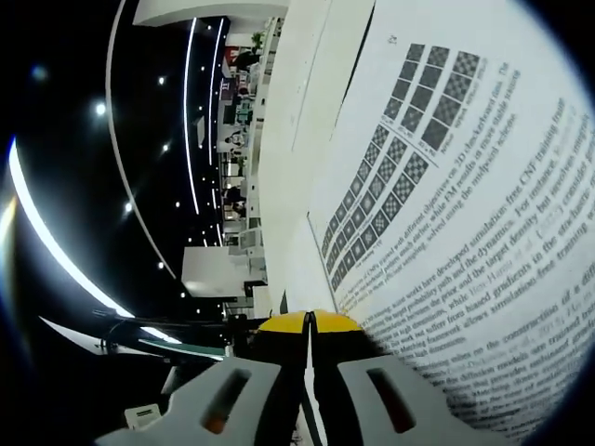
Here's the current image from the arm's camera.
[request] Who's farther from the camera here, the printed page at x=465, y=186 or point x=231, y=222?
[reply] Point x=231, y=222.
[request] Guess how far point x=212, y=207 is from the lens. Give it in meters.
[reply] 5.257 meters.
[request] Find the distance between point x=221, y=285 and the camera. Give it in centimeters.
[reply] 395.8 centimeters.
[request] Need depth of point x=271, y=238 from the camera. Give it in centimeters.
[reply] 46.6 centimeters.
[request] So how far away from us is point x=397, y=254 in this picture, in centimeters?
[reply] 6.6 centimeters.
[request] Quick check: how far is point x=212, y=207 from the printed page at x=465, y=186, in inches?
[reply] 233.2 inches.
